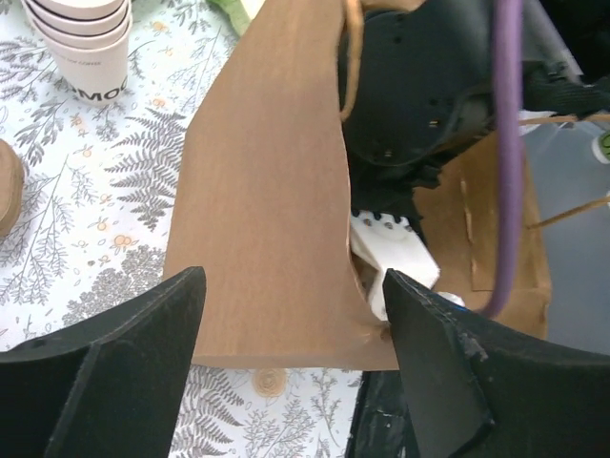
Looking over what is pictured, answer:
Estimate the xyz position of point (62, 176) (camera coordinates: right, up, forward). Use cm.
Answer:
(-25.8, 6.1, 40.6)

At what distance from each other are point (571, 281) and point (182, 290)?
745 mm

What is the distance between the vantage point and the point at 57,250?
0.386 meters

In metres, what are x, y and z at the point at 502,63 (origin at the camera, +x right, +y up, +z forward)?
(0.066, 0.055, 0.120)

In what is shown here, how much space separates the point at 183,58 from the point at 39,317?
14.07 inches

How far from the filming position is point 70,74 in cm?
38.1

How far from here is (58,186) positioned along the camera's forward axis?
1.321ft

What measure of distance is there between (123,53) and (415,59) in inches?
13.97

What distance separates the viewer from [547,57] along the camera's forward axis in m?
0.152

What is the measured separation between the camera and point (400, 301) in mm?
126

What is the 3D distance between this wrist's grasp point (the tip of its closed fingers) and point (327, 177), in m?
0.045

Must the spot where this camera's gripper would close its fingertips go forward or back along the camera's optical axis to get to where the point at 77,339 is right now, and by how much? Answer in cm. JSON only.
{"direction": "back", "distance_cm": 7.2}

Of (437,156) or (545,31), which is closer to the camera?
(545,31)

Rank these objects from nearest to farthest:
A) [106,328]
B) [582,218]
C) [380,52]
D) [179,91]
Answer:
[106,328] < [380,52] < [179,91] < [582,218]

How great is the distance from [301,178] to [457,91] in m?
0.076

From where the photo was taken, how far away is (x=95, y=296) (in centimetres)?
38.7

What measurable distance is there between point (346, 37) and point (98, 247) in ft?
1.165

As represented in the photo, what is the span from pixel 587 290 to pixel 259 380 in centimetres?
61.4

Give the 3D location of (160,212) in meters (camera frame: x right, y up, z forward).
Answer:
(-0.159, 0.023, 0.433)

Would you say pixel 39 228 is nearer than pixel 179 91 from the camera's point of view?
Yes

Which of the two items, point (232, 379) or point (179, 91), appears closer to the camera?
point (232, 379)

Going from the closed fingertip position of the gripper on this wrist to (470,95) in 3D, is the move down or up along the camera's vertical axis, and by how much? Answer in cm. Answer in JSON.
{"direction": "up", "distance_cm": 6.8}

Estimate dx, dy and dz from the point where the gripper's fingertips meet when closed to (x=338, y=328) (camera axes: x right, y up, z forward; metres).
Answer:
(0.020, -0.025, 0.017)

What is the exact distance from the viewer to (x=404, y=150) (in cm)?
15.0

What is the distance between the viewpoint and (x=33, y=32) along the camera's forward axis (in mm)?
437

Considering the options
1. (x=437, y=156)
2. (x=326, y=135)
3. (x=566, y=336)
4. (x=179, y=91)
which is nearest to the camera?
(x=326, y=135)

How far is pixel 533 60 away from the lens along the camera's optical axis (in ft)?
0.461
